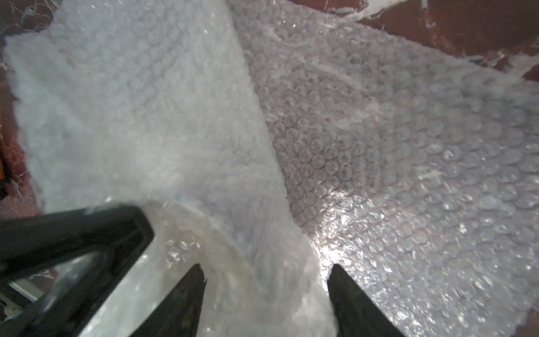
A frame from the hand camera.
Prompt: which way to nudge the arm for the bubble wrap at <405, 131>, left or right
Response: right

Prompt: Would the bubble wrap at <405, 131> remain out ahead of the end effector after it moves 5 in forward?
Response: no

